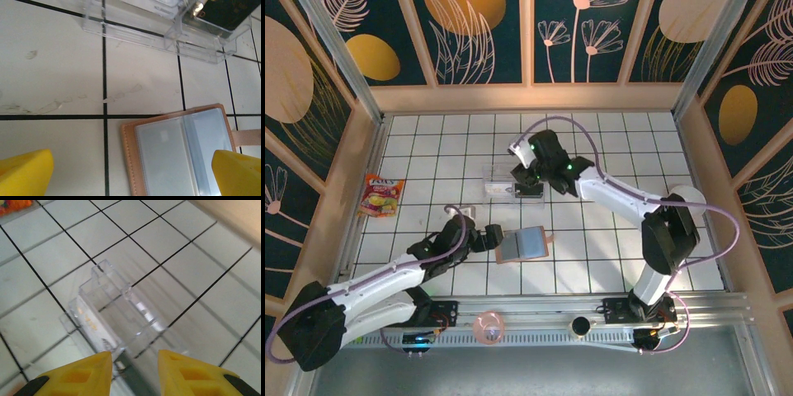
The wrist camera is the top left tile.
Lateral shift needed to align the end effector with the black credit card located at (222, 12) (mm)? 104 millimeters right
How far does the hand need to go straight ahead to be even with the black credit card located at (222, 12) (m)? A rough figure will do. ~0.14 meters
